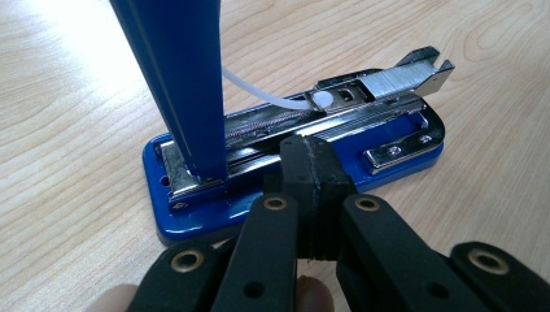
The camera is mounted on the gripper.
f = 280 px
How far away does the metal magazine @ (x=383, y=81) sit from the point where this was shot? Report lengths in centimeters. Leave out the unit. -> 11.4
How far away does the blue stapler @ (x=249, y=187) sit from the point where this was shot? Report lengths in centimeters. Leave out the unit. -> 10.5
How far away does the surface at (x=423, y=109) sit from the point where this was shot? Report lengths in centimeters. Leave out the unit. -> 13.1
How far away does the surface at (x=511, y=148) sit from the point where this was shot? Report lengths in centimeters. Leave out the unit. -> 14.6
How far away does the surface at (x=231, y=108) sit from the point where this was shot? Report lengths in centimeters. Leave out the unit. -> 14.6
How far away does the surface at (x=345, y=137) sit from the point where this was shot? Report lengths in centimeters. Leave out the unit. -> 11.4
